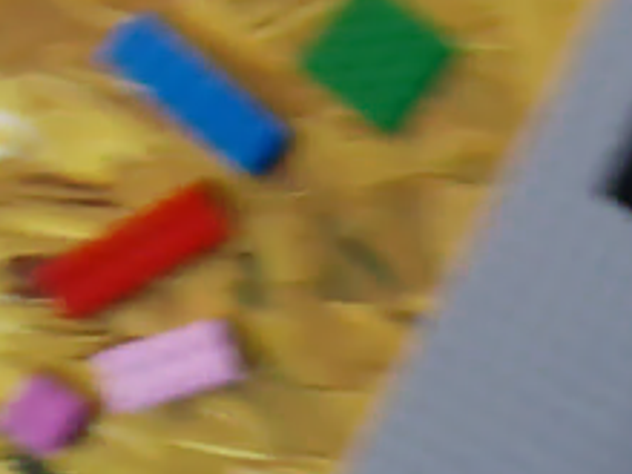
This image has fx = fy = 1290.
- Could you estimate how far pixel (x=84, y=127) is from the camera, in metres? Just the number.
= 0.345
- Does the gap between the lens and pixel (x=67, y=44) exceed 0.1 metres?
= yes
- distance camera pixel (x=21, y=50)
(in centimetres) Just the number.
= 34.5
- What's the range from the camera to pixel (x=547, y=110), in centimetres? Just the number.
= 33.3
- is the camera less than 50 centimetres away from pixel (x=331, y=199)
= yes
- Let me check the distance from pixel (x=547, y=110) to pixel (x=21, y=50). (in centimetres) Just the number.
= 13.8
